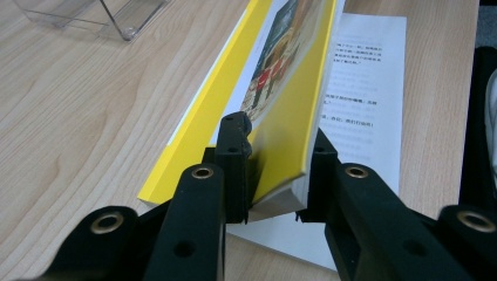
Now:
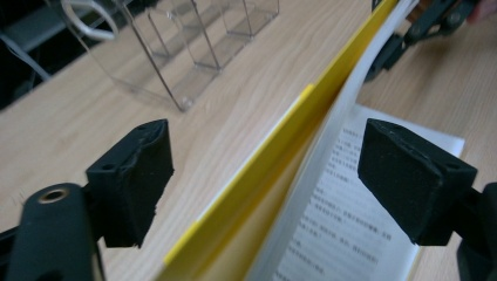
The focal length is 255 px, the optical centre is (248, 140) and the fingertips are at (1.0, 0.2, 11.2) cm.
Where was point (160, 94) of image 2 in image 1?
[100, 23]
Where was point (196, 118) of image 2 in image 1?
[144, 47]
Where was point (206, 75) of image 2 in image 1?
[151, 4]
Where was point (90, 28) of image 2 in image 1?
out of view
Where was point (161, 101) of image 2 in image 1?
[96, 35]
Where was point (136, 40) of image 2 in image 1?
out of view
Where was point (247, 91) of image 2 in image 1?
[202, 16]
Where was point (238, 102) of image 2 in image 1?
[193, 27]
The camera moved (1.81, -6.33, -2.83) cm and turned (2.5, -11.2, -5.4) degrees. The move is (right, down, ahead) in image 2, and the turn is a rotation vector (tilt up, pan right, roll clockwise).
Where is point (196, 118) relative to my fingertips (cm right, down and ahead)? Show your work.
Match in image 1: (144, 47)
Lens distortion: small
Without the rotation = (144, 47) rotated by (-2.5, 11.2, 5.4) degrees = (207, 58)
Parallax in y = 58 - 118 = -60 px
Pixels from centre = 58 - 140 = -82 px
Depth = (focal length * move down - pixels from centre * move ahead) / parallax = (255 * (-6.33) - (-82) * (-2.83)) / (-60) = (-1614.15 - 232.06) / (-60) = -1846.21 / (-60) = 30.8 cm
Right of the camera = (x - centre x) * depth / focal length = (196 - 248) * 30.8 / 255 = -6.3 cm
Down from the camera = (y - centre y) * depth / focal length = (118 - 140) * 30.8 / 255 = -2.7 cm
From the fingertips = (right, down, depth) - fingertips = (-6.3, -2.7, 30.8) - (1.0, 0.2, 11.2) = (-7.3, -2.9, 19.6) cm
Between the fingers? no
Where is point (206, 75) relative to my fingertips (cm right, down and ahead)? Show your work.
Match in image 1: (151, 4)
Lens distortion: small
Without the rotation = (151, 4) rotated by (-2.5, 11.2, 5.4) degrees = (218, 18)
Parallax in y = 18 - 75 = -57 px
Pixels from centre = 18 - 140 = -122 px
Depth = (focal length * move down - pixels from centre * move ahead) / parallax = (255 * (-6.33) - (-122) * (-2.83)) / (-57) = (-1614.15 - 345.26) / (-57) = -1959.41 / (-57) = 34.4 cm
Right of the camera = (x - centre x) * depth / focal length = (206 - 248) * 34.4 / 255 = -5.7 cm
Down from the camera = (y - centre y) * depth / focal length = (75 - 140) * 34.4 / 255 = -8.8 cm
From the fingertips = (right, down, depth) - fingertips = (-5.7, -8.8, 34.4) - (1.0, 0.2, 11.2) = (-6.7, -9.0, 23.2) cm
Between the fingers? no
